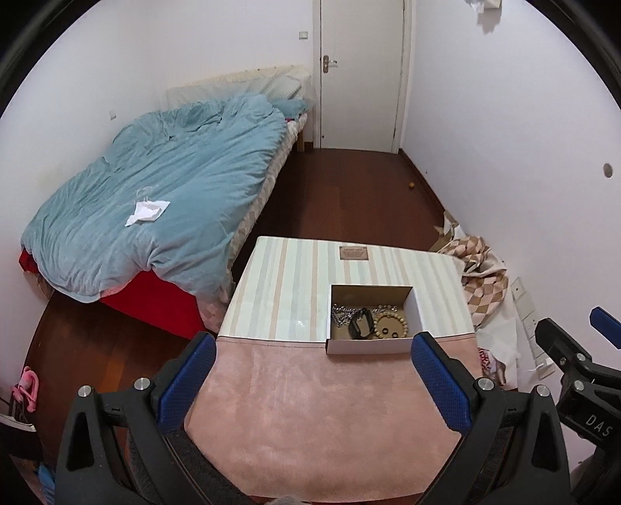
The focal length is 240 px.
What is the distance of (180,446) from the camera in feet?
0.877

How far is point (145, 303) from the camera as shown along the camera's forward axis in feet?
2.052

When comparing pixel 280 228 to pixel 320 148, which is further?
pixel 320 148

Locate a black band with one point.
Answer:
(360, 323)

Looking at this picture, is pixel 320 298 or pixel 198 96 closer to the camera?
pixel 320 298

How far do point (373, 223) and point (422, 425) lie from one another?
49.81 inches

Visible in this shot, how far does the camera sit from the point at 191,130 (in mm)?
1403

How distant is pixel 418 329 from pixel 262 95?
182.6cm

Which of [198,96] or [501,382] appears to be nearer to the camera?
[501,382]

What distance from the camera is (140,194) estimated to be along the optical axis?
2.228 ft

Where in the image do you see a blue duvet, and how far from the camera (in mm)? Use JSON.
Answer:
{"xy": [200, 188], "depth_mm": 590}

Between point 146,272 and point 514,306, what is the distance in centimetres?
132.0

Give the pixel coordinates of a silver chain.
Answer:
(341, 313)

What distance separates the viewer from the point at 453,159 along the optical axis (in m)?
1.250

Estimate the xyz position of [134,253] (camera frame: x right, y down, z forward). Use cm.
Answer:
(-42.0, -2.3, 45.0)

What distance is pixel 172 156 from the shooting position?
0.958 metres

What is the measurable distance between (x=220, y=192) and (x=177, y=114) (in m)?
1.641

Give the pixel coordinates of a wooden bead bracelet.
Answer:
(392, 327)

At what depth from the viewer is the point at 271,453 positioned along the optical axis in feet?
0.991

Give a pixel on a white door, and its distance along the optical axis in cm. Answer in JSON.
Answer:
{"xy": [360, 74], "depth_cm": 171.4}

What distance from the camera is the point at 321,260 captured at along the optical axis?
608mm

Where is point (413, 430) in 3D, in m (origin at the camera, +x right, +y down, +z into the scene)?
(0.182, 0.299, 0.320)

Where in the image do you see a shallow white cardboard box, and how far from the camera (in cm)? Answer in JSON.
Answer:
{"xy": [369, 345], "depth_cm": 39.8}
